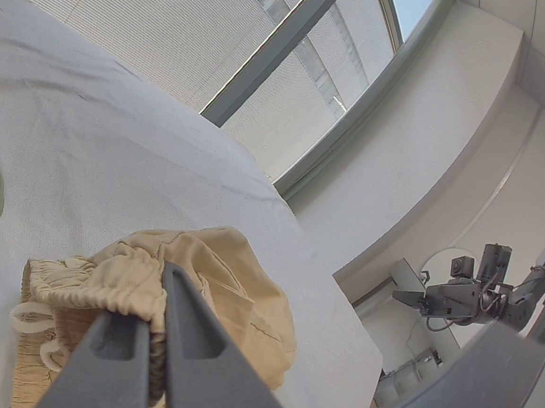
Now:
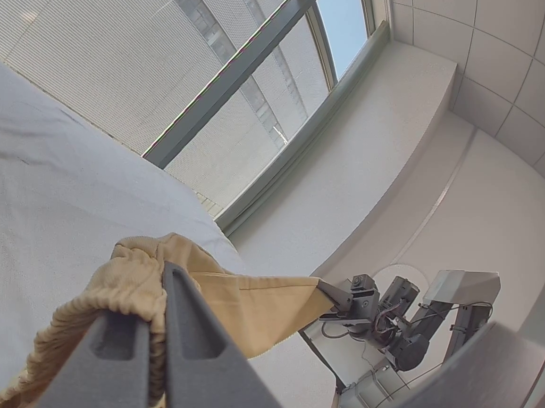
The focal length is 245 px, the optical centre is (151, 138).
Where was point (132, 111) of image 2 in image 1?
[187, 68]
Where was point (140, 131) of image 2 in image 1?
[195, 90]
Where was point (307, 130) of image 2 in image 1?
[369, 95]
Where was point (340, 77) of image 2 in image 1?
[405, 39]
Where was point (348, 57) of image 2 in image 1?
[414, 18]
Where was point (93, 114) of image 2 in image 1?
[148, 71]
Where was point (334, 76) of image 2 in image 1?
[400, 36]
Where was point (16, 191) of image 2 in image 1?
[73, 120]
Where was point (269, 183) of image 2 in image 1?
[327, 150]
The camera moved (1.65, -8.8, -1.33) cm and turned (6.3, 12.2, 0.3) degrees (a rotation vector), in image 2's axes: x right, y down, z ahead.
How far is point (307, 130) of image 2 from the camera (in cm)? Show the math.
Match in image 1: (369, 95)
Lens distortion: too large to triangulate
Depth ~ 191.8 cm
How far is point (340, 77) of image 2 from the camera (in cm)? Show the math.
Match in image 1: (405, 39)
Lens distortion: too large to triangulate
Depth ~ 199.2 cm
